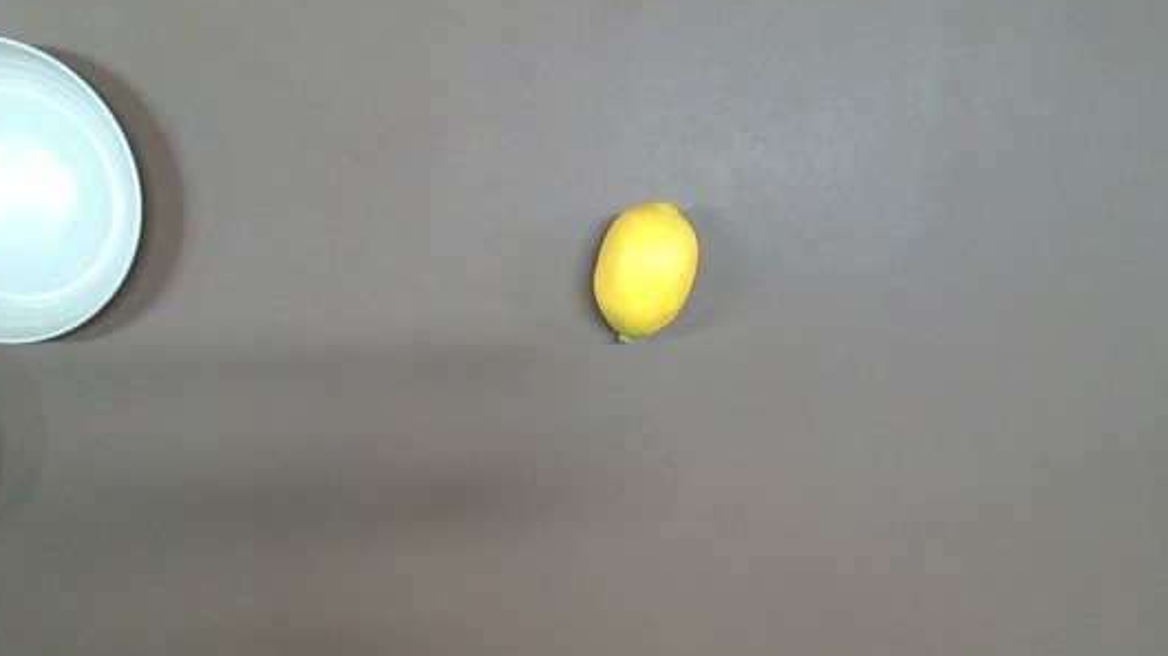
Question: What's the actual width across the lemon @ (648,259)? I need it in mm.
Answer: 64 mm.

